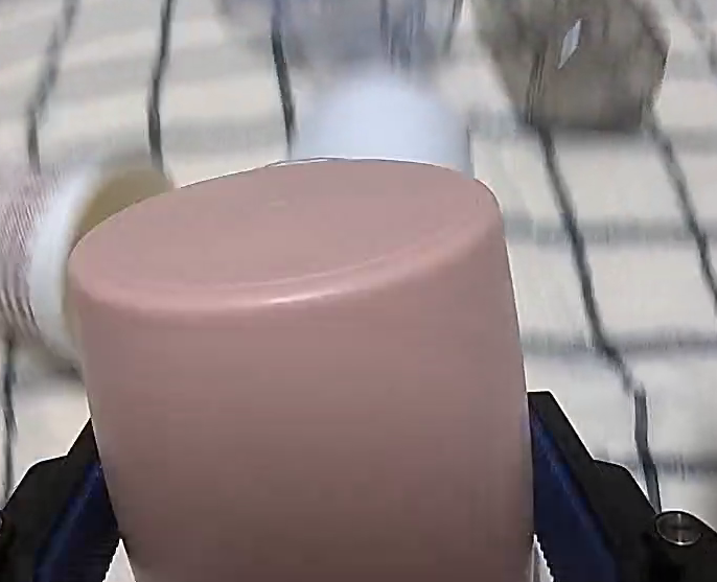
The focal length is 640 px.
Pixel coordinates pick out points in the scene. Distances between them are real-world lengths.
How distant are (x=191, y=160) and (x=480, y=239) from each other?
221 millimetres

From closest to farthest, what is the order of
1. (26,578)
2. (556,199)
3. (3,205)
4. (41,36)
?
(26,578)
(3,205)
(556,199)
(41,36)

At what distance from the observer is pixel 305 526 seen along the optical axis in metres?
0.072

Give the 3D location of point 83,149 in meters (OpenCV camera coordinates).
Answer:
(-0.128, -0.064, 0.275)

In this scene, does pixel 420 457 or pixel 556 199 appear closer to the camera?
pixel 420 457

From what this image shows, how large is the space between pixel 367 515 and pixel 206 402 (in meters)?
0.023

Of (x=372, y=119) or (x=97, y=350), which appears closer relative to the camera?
(x=97, y=350)

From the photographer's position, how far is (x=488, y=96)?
0.294m

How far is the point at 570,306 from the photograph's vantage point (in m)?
0.243

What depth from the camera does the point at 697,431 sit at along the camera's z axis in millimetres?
218

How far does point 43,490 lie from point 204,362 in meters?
0.041

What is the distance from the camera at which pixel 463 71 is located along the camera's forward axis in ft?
0.990

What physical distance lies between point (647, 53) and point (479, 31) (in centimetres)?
9.3

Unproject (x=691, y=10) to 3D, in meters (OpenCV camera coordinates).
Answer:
(0.210, -0.169, 0.334)

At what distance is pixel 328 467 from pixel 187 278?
2.6 cm

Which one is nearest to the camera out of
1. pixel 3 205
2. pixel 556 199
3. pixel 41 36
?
pixel 3 205

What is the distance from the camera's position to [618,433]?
0.716 feet

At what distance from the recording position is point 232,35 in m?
0.312

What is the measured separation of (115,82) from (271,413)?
280 mm

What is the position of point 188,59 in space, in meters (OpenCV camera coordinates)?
(-0.086, -0.117, 0.303)

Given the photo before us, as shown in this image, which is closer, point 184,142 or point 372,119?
point 372,119

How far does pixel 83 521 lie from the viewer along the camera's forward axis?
83 mm

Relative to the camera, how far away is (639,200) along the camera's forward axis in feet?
0.879
